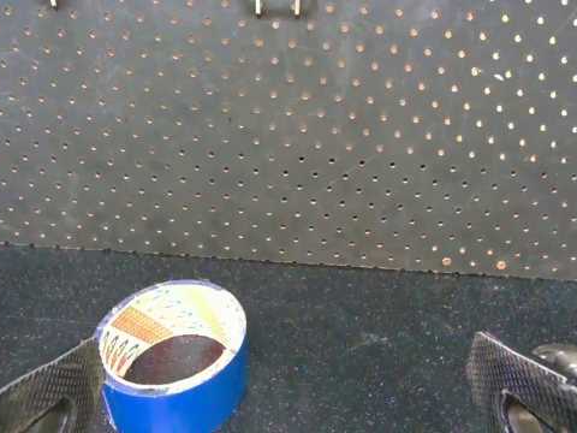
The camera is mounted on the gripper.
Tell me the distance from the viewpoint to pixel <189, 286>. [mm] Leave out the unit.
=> 255
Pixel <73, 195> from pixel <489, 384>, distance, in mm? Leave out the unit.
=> 370
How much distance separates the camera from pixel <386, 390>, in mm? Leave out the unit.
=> 262
